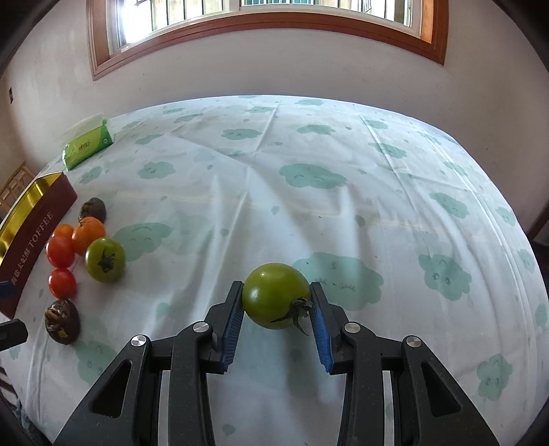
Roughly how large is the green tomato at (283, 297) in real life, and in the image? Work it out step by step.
Physical span ≈ 3.5 cm
Edge pixels: (242, 290), (311, 302)
Apparent span = √((311 - 242)² + (302 - 290)²) = 70 px
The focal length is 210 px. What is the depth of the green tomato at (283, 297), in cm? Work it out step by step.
Depth = focal length · physical span / apparent span = 210 · 3.5 / 70 = 10.5 cm
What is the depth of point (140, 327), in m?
0.116
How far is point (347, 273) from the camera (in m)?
0.142
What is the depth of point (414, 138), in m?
0.329
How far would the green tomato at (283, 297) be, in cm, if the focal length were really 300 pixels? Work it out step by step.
Depth = focal length · physical span / apparent span = 300 · 3.5 / 70 = 15.0 cm
